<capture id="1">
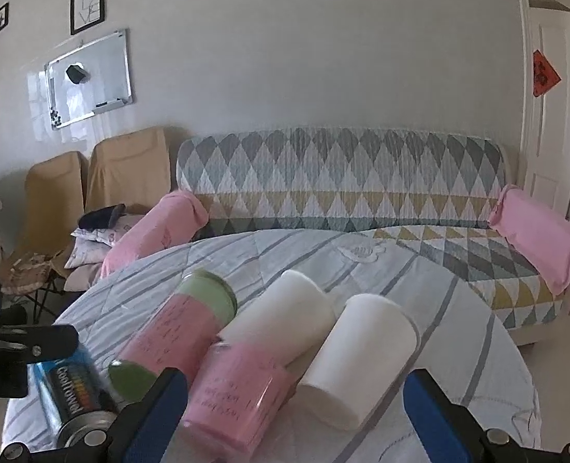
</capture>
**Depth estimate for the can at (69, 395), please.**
16 cm.

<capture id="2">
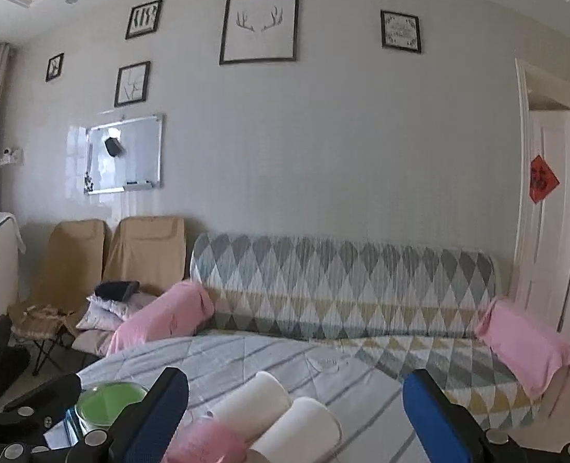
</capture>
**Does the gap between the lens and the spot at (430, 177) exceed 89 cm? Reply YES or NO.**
YES.

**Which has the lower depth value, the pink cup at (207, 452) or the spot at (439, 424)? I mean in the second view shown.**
The spot at (439, 424).

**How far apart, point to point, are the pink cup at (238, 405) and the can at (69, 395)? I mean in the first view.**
12 cm.

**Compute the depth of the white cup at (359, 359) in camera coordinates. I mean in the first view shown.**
20 cm.

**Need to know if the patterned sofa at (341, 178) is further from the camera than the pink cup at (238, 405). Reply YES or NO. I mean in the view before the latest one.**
YES.

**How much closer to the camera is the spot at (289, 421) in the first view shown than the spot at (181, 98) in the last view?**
145 cm.

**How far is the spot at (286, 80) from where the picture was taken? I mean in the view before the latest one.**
139 cm.

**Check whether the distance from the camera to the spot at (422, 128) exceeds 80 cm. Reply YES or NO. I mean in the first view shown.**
YES.

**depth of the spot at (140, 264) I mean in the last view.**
165 cm.

